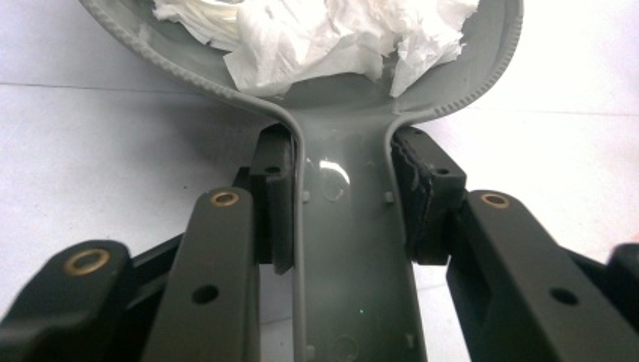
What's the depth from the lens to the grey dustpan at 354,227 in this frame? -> 8.5 cm
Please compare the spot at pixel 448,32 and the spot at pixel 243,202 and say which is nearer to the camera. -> the spot at pixel 243,202
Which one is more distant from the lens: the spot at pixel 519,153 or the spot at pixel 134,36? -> the spot at pixel 519,153
